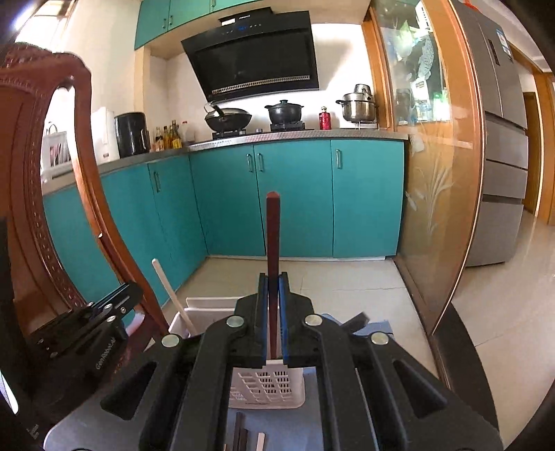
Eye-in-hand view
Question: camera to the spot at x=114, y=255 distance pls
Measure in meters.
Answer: 0.26

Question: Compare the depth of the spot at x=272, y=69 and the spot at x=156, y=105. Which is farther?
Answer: spot at x=156, y=105

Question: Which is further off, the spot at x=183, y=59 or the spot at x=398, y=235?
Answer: spot at x=183, y=59

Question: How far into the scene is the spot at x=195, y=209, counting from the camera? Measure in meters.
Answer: 1.28

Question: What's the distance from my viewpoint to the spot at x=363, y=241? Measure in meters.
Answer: 1.20

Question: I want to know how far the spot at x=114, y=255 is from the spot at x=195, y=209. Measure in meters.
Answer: 1.06

